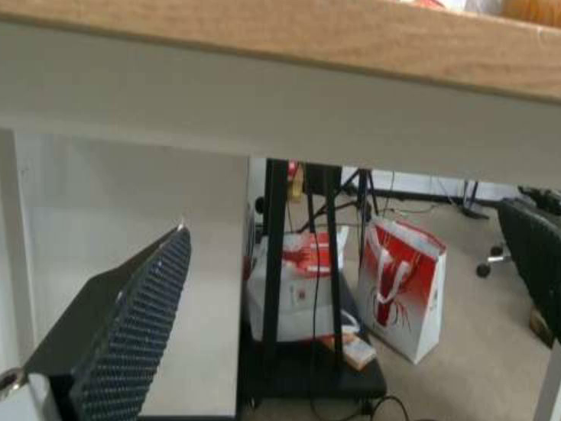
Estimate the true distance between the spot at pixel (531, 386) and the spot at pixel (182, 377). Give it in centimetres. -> around 112.1 centimetres
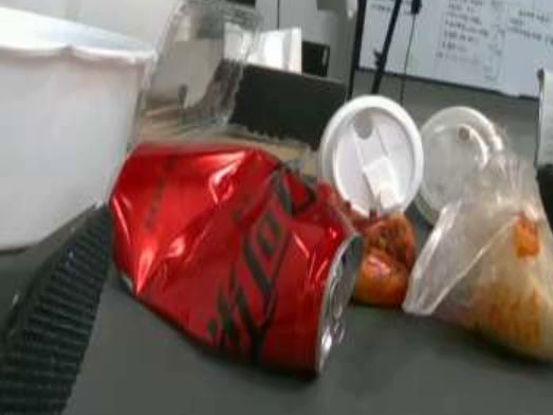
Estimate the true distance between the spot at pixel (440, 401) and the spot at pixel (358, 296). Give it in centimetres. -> around 7.3 centimetres
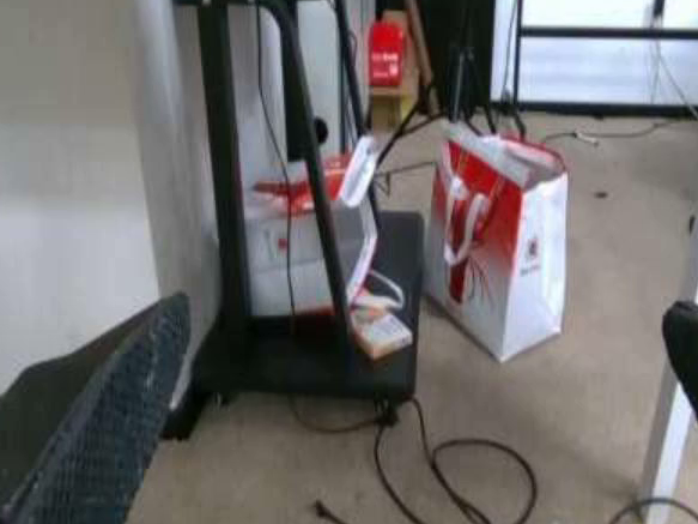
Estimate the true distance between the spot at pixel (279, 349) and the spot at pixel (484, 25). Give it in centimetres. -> around 196.0 centimetres
